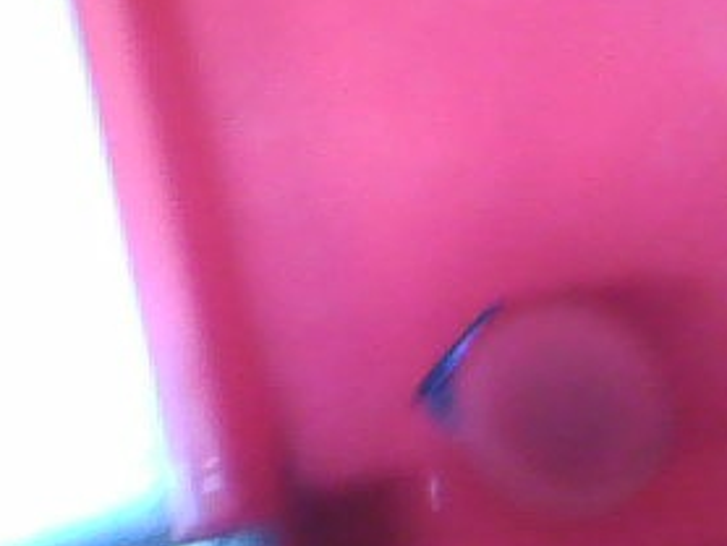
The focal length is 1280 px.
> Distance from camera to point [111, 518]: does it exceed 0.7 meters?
no
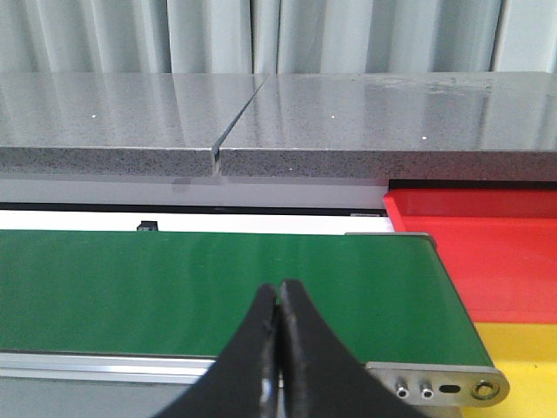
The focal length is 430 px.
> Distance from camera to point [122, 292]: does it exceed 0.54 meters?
no
